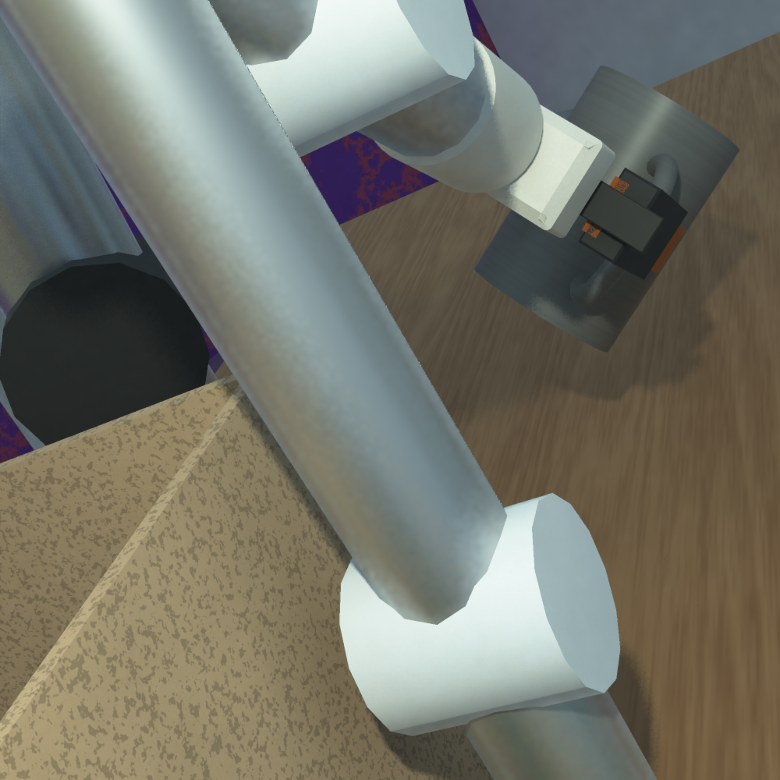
For this image, determine the depth of the mug at 571,267. Round it.

The camera sees the mug at 571,267 at a depth of 24 in.

Which is nearer to the camera, would you say: the spot at pixel 716,114 or the spot at pixel 303,728?

In this photo, of the spot at pixel 716,114 and the spot at pixel 303,728, the one closer to the camera is the spot at pixel 303,728.

Camera-to-spot at pixel 571,547 range? Round it.

The camera depth at the spot at pixel 571,547 is 14 in.

